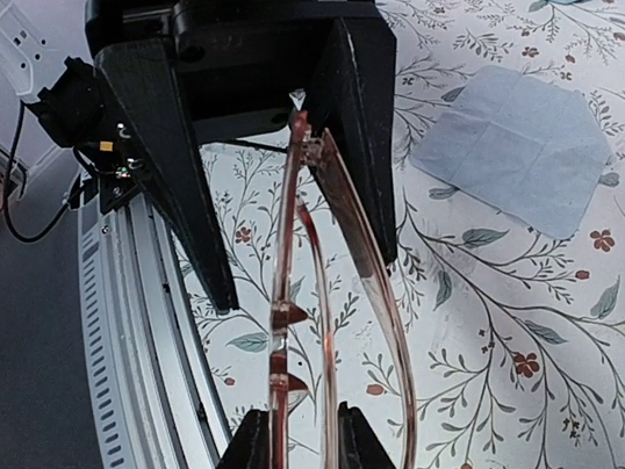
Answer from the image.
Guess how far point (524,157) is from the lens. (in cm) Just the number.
26.1
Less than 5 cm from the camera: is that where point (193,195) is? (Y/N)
N.
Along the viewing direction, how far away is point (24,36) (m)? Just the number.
0.292
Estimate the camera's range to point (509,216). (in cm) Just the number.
24.6
